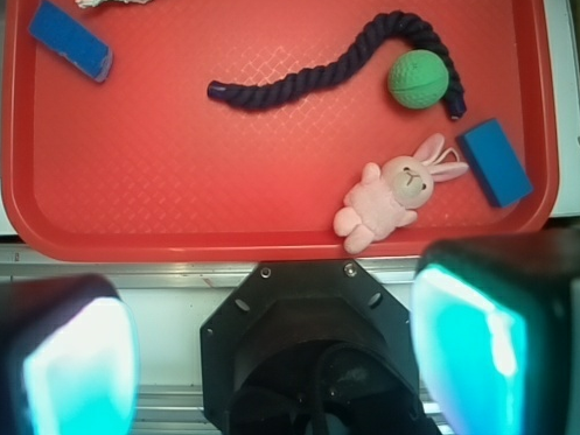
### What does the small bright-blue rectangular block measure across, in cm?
About 3.5 centimetres

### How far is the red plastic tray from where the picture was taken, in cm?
About 28.7 centimetres

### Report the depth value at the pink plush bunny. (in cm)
About 26.0 centimetres

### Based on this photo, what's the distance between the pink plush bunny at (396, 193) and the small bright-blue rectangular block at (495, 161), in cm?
About 8.7 centimetres

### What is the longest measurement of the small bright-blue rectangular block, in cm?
About 6.5 centimetres

